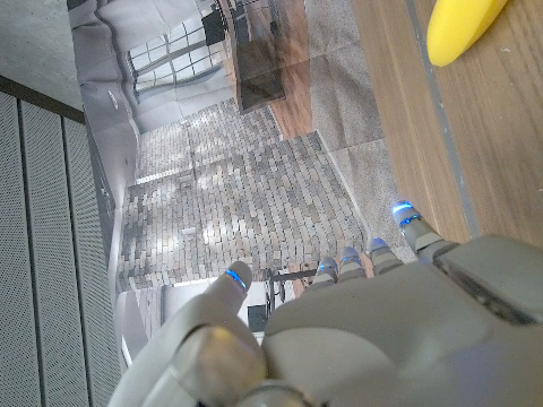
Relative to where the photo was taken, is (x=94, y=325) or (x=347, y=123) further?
(x=94, y=325)

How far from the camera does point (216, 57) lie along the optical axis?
68.9cm

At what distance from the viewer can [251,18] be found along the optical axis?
2.185 feet

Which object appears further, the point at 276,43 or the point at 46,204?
the point at 46,204

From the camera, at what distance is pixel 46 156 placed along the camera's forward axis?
136.9 centimetres

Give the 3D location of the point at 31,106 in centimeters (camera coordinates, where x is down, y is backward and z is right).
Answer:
(-45.2, -136.7, -123.0)

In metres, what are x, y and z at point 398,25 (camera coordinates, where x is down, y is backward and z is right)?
(-0.205, -0.319, 0.161)

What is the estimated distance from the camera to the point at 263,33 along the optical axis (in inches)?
25.74

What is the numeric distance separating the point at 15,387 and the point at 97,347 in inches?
13.26

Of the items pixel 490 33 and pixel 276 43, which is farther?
pixel 276 43

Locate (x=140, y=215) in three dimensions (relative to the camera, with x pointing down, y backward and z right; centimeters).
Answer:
(3.3, -73.3, -37.1)

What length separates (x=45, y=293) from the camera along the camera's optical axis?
47.49 inches

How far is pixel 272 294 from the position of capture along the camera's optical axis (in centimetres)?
60.1

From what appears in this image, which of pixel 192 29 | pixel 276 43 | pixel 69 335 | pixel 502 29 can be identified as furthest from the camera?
pixel 69 335

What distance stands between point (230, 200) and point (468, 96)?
528 mm

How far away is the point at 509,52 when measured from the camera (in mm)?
149

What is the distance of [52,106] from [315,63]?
1.574 meters

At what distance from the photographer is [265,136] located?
2.054 ft

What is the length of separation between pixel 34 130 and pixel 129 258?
1120 mm

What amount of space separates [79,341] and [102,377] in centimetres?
22.1

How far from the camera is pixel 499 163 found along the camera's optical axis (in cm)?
17.6

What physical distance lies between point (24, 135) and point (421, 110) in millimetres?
1728

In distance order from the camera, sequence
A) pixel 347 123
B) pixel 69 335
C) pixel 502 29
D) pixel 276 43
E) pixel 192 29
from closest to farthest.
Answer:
pixel 502 29
pixel 347 123
pixel 276 43
pixel 192 29
pixel 69 335
